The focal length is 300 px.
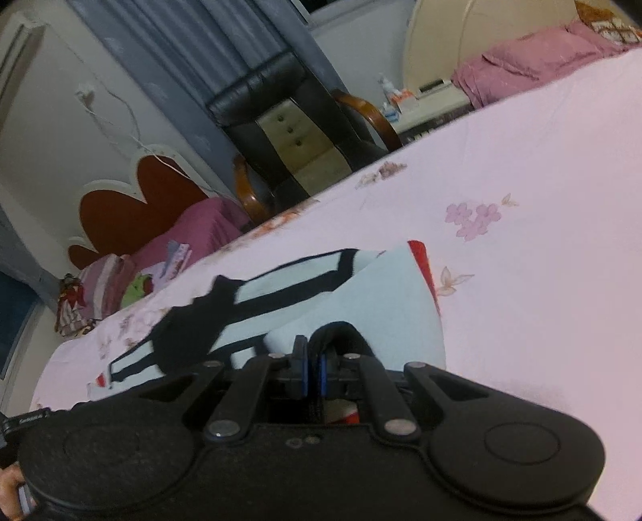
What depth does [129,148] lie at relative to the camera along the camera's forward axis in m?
1.379

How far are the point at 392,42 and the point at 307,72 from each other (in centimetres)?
51.4

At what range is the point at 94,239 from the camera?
172.2cm

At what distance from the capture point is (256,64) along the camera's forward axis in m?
1.080

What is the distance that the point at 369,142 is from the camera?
1.129 meters

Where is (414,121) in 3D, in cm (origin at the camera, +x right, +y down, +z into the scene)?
(42.4, -65.1, 111.1)

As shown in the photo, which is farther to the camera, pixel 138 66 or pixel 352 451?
pixel 138 66

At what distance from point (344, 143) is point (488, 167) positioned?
3.549 feet

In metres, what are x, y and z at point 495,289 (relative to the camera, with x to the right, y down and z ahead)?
(0.124, 0.011, 0.179)

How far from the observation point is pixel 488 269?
19.0 cm

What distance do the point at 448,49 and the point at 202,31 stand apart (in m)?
1.182

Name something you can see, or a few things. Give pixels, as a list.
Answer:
- garment (393, 305)

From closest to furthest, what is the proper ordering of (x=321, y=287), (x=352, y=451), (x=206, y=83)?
(x=352, y=451) < (x=321, y=287) < (x=206, y=83)

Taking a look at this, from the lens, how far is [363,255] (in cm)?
24.0

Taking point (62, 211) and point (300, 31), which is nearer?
point (300, 31)

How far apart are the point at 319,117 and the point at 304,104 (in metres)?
0.090

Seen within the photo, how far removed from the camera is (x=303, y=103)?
111.6 cm

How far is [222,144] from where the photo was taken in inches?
53.21
